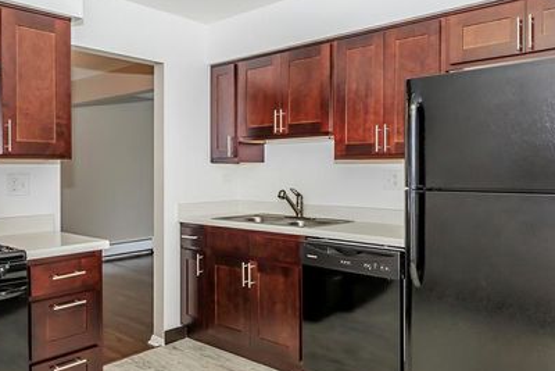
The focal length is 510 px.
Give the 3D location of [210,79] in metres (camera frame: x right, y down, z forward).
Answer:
(-0.56, -0.87, 4.23)

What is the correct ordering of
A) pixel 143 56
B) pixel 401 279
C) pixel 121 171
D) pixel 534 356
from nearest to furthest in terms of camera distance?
pixel 534 356 < pixel 401 279 < pixel 143 56 < pixel 121 171

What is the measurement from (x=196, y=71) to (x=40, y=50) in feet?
5.01

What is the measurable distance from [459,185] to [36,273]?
200cm

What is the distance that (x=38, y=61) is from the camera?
2752 mm

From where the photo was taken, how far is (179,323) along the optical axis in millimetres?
3922

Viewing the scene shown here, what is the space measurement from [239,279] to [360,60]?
1.67 m

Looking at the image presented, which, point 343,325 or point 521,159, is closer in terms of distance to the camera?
point 521,159

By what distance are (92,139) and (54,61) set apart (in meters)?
4.69

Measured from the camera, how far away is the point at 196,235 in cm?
379

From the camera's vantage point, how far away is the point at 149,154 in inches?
304

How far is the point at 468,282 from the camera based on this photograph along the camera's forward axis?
7.19ft

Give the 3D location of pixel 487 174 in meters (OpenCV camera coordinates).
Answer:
(0.89, -0.04, 2.16)

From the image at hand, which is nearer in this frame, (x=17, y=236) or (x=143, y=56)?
(x=17, y=236)

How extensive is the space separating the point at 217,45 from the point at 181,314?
7.13 ft

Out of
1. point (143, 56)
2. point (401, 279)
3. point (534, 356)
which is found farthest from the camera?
point (143, 56)

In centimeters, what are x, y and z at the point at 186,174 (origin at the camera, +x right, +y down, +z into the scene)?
(-72, -8, 403)

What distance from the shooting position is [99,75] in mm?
6281

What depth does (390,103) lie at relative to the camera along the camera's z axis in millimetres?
3033

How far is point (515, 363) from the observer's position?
6.75 ft

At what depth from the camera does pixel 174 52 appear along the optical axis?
3.96 metres

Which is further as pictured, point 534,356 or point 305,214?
point 305,214

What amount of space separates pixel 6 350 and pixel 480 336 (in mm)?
2075
